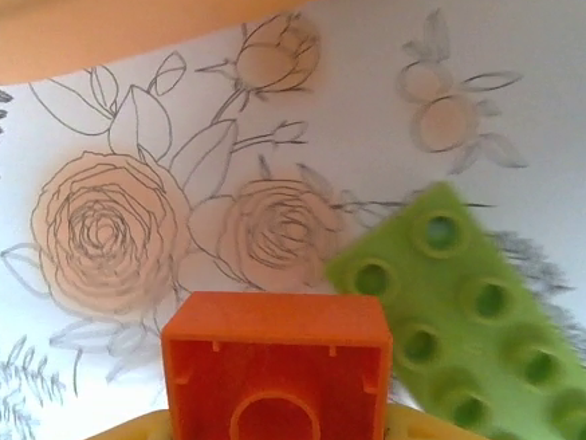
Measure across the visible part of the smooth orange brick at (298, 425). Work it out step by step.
True span ≈ 3.1 cm
Edges: (172, 425), (382, 425)
Apparent span = 382 − 172 = 210 px
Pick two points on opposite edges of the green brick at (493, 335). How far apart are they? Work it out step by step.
True span ≈ 3.1 cm
Edges: (413, 395), (539, 303)
Apparent span = √((539 − 413)² + (395 − 303)²) = 156 px
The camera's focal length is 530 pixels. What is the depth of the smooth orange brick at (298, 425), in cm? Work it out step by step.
Depth = focal length × true span / apparent span = 530 × 3.1 / 210 = 7.8 cm
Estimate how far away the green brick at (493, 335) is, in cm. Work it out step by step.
Depth = focal length × true span / apparent span = 530 × 3.1 / 156 = 10.5 cm
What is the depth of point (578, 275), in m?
0.110
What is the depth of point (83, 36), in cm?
9.0
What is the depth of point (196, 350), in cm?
7.8
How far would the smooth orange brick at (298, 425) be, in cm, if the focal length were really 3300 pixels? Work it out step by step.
Depth = focal length × true span / apparent span = 3300 × 3.1 / 210 = 48.7 cm
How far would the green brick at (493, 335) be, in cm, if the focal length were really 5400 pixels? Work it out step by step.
Depth = focal length × true span / apparent span = 5400 × 3.1 / 156 = 107.3 cm
